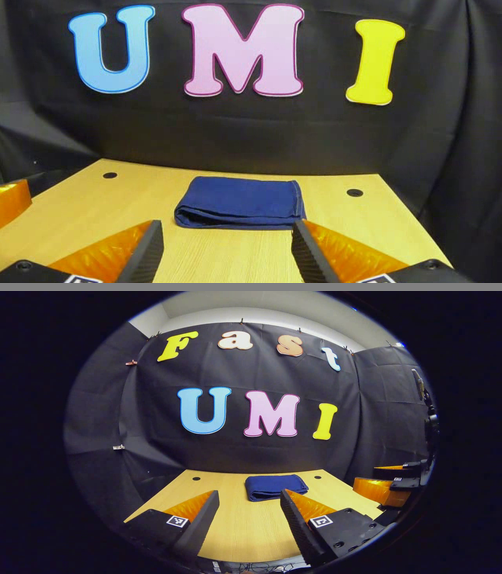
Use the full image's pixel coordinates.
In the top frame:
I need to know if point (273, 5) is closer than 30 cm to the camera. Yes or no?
no
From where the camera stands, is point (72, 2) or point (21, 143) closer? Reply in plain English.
Point (72, 2) is closer to the camera.
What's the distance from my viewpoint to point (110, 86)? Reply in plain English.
Looks like 67.1 cm.
